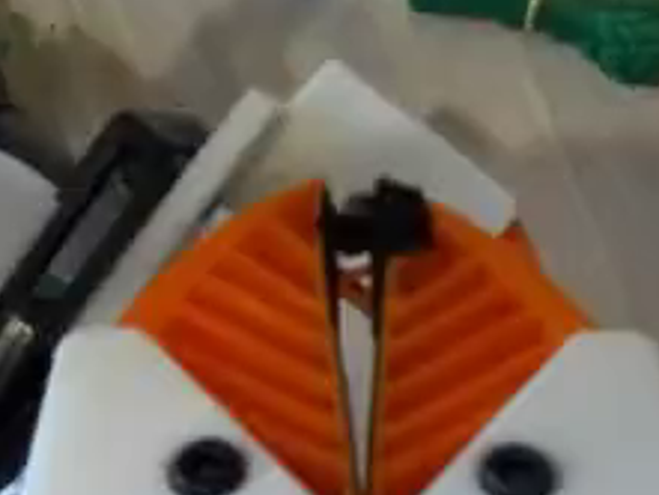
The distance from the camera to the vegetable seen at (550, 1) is three hundred eighty-three millimetres.
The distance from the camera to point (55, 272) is two hundred thirty millimetres.
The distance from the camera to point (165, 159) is two hundred thirty millimetres.
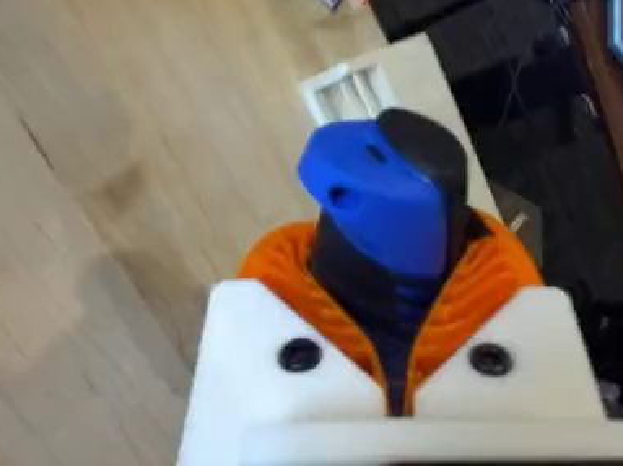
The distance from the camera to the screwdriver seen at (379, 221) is one hundred fifty-four millimetres.
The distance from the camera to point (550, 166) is two thousand six hundred eighty millimetres.
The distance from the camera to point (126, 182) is three hundred fifty-one millimetres.
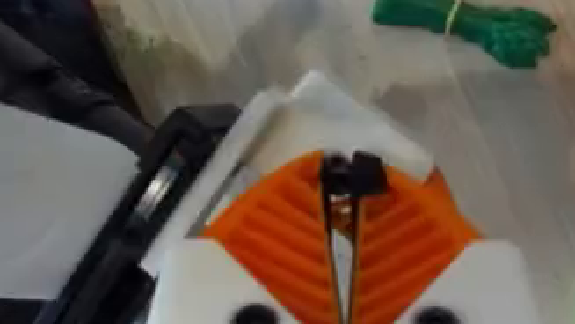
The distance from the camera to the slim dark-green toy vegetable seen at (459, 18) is three hundred fifty-four millimetres.
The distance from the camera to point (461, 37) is three hundred sixty-two millimetres.
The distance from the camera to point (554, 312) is three hundred seventy-five millimetres.
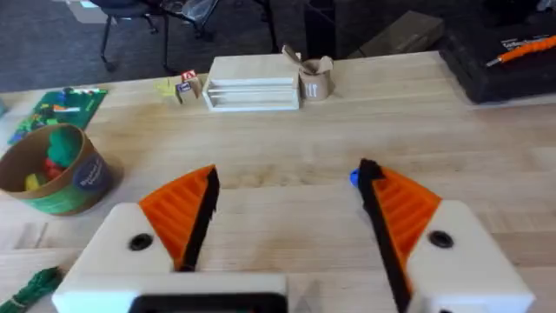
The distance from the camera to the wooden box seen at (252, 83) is six hundred thirty millimetres.
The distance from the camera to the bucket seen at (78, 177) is five hundred one millimetres.
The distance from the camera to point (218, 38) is two thousand six hundred sixteen millimetres.
